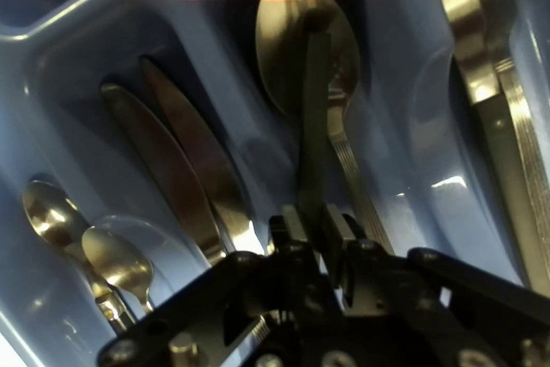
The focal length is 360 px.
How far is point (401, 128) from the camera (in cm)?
15.7
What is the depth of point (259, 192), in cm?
16.4
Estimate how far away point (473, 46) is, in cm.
14.4
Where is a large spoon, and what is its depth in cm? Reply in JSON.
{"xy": [58, 222], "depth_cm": 18.3}
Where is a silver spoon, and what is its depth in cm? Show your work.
Position in the image: (116, 258)
Opposite edges: (84, 233), (149, 288)
Size in the image = √((149 − 84)² + (288 − 233)²) = 85 px
Actual size ≈ 4.5 cm
Depth = focal length × actual size / size in the image = 360 × 4.5 / 85 = 19.1 cm
